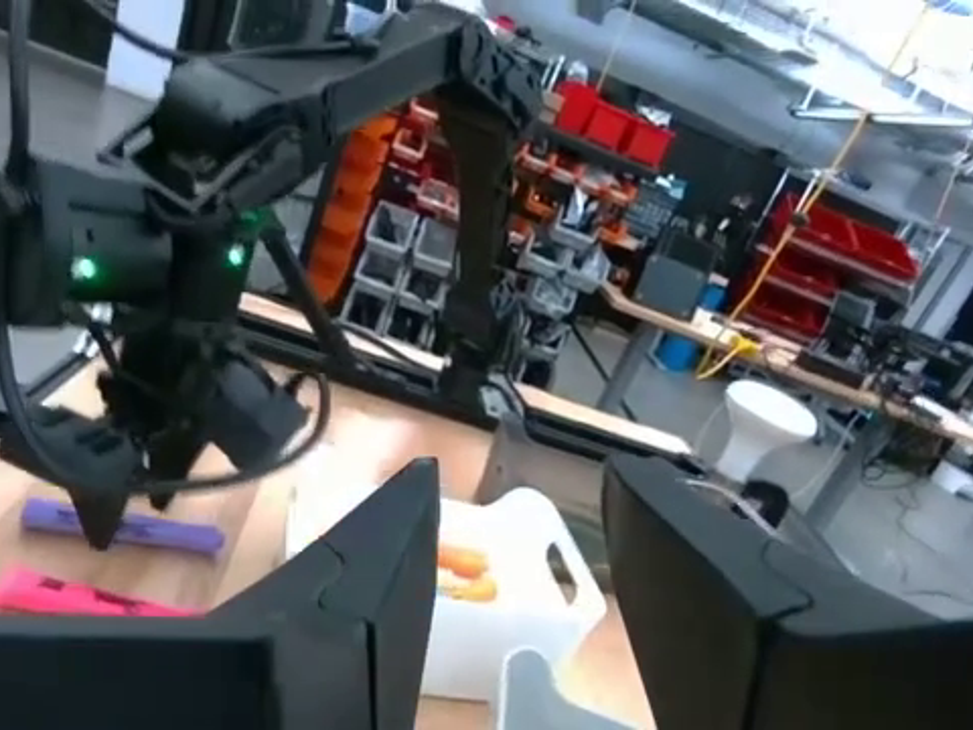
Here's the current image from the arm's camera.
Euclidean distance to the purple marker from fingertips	0.399m.
